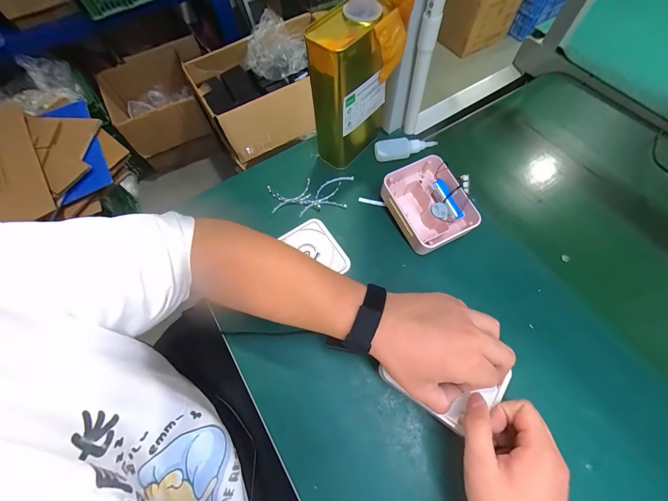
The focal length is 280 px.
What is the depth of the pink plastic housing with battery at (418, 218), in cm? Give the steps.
Opposite edges: (406, 165), (452, 240)
Real size ≈ 13.4 cm
Size in the image = √((452 - 406)² + (240 - 165)²) = 88 px
Depth = focal length × real size / size in the image = 280 × 13.4 / 88 = 42.6 cm
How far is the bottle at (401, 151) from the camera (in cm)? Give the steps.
Opposite edges: (374, 152), (437, 142)
Real size ≈ 11.1 cm
Size in the image = √((437 - 374)² + (152 - 142)²) = 64 px
Depth = focal length × real size / size in the image = 280 × 11.1 / 64 = 48.6 cm
